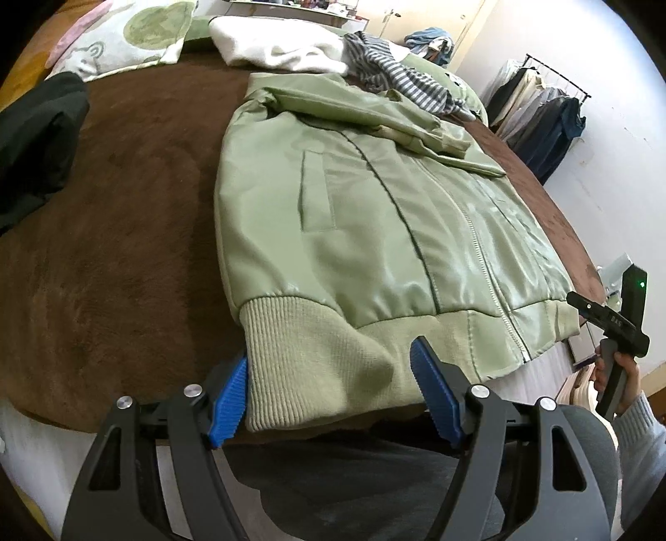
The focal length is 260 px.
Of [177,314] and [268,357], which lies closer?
[268,357]

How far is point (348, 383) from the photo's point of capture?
11.6 centimetres

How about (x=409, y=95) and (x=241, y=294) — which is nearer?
(x=241, y=294)

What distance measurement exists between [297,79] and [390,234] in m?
0.390

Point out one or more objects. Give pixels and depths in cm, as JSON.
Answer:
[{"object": "ribbed hem", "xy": [316, 366], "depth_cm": 11.2}, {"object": "green jacket", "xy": [374, 207], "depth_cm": 20.9}, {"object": "brown blanket", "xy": [124, 249], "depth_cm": 14.2}]

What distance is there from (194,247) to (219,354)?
8.1cm

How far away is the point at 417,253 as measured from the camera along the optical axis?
186mm

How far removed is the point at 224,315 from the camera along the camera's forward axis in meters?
0.145

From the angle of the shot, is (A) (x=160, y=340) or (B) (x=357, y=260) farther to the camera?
(B) (x=357, y=260)

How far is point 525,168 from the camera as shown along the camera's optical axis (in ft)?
2.367

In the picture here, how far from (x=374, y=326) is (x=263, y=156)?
0.186m

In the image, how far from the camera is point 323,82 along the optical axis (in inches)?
14.92

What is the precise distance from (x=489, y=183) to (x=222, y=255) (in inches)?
18.99

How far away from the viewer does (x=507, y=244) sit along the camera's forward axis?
0.267 m

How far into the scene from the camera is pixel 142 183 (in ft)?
0.585

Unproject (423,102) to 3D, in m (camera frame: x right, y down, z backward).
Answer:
(0.250, -0.492, -0.571)

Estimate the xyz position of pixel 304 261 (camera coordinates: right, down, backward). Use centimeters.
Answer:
(-1.9, -0.9, -15.9)

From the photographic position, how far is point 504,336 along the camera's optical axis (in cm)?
18.3
